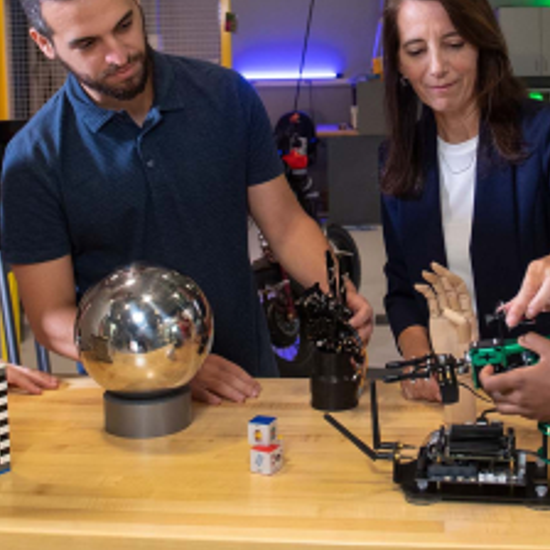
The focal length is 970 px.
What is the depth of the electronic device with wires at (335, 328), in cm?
169.1
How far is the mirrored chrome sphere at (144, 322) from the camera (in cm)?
155.0
